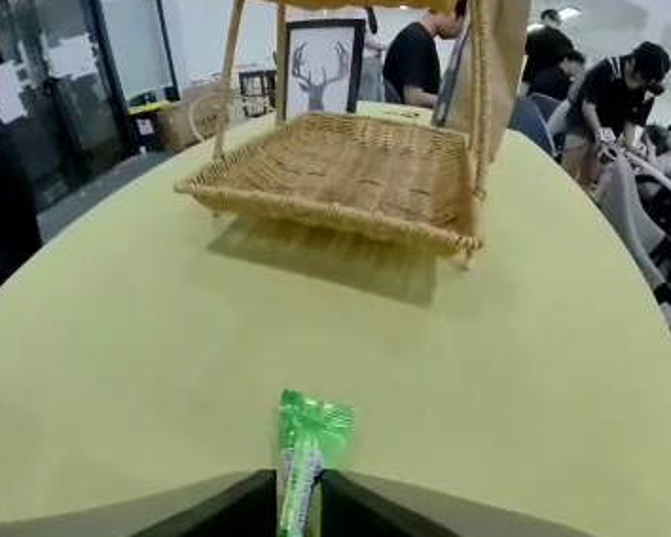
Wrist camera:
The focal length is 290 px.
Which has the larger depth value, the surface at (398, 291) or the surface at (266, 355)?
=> surface at (398, 291)
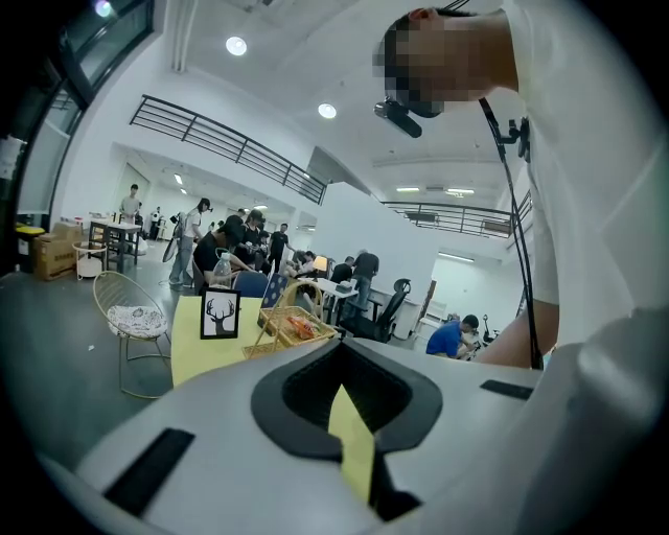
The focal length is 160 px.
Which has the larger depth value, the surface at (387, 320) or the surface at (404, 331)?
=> surface at (404, 331)
